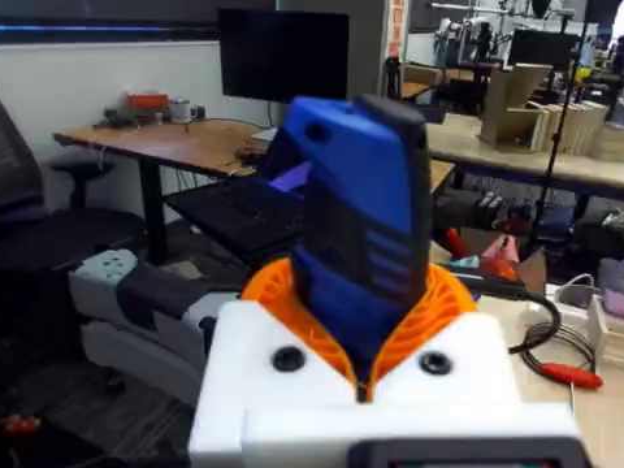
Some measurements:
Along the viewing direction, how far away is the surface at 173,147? Approximately 1.69 m
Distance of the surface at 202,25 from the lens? Approximately 2.24 m
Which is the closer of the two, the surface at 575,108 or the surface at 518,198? The surface at 575,108
